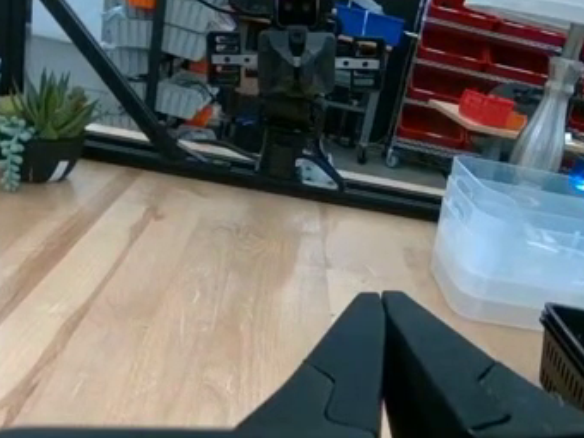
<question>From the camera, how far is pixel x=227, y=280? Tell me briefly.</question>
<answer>The z-distance from the camera to pixel x=227, y=280 is 500 mm.</answer>
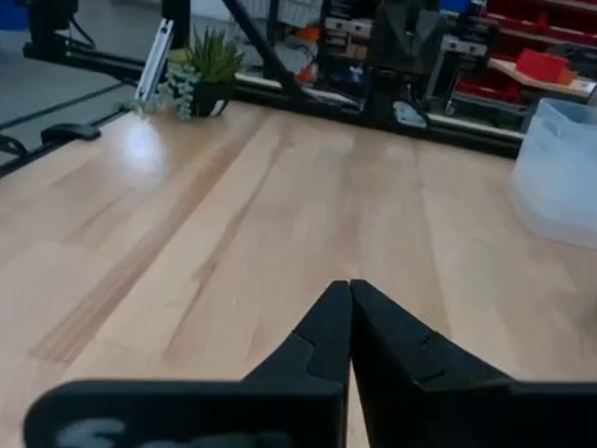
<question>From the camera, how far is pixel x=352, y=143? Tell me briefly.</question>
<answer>The z-distance from the camera to pixel x=352, y=143 is 623 mm.</answer>
